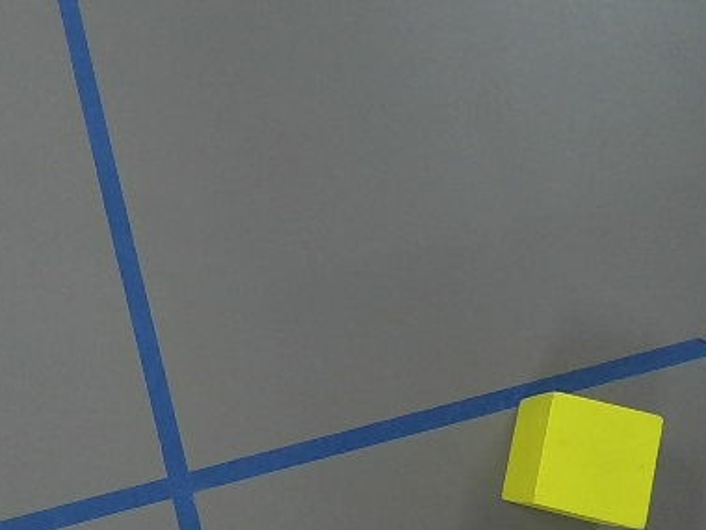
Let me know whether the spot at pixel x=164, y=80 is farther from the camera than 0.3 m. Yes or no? Yes.
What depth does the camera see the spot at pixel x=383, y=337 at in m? 0.423 m.
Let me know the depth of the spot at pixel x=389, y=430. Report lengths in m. 0.413 m.
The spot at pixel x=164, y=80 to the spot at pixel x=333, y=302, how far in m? 0.142 m.
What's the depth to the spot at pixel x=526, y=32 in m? 0.465 m.
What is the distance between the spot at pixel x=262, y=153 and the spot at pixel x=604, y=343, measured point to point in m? 0.194 m.
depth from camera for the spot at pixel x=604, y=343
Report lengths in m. 0.433 m.
